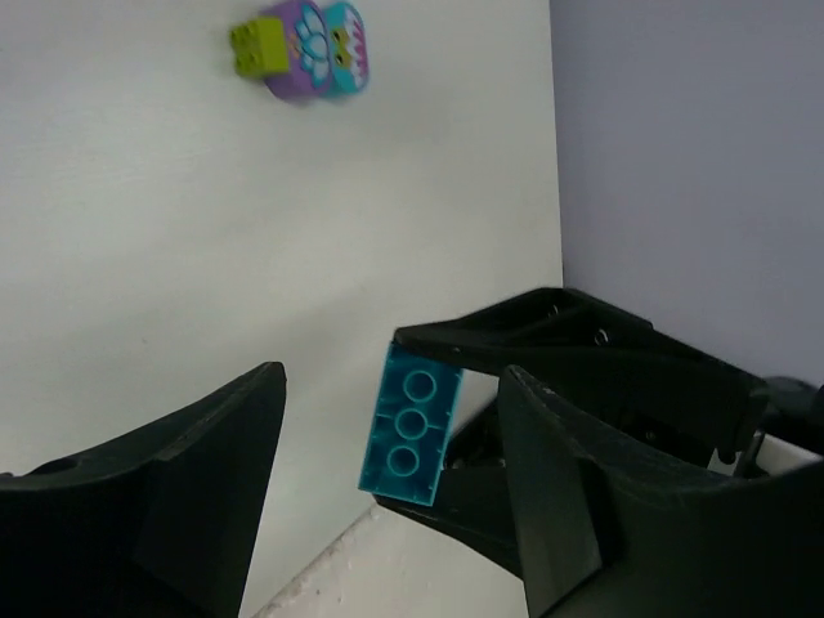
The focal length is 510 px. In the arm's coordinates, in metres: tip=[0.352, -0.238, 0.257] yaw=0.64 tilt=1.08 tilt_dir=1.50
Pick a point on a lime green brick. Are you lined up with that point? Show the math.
Lime green brick: pixel (259, 41)
Going straight down, the gripper lands at: (95, 306)
Error right in the image ≈ 0.093 m
Error up in the image ≈ 0.163 m
Image right, in the arm's axes = (cos(yaw), sin(yaw)) = (cos(0.64), sin(0.64)) = (0.802, 0.597)
Image up, in the arm's axes = (-sin(yaw), cos(yaw)) = (-0.597, 0.802)
Move = error right * image right + error up * image up = 0.093 * (0.802, 0.597) + 0.163 * (-0.597, 0.802) = (-0.023, 0.186) m
Goal = tip + move = (0.352, -0.238) + (-0.023, 0.186) = (0.329, -0.052) m
Length of the move = sqrt((-0.023)^2 + 0.186^2) = 0.187 m
Lined up (within 0.02 m)? 0.187 >= 0.02, so no
